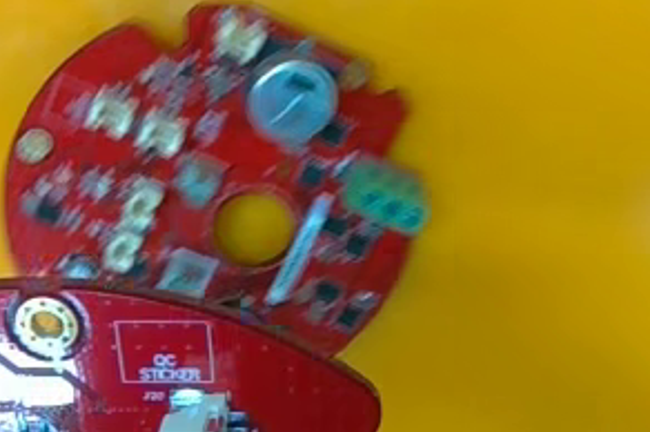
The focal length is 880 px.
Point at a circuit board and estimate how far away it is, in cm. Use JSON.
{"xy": [139, 156], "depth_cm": 18.8}
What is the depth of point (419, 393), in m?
0.226
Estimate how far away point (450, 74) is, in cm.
19.8
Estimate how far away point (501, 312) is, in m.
0.220
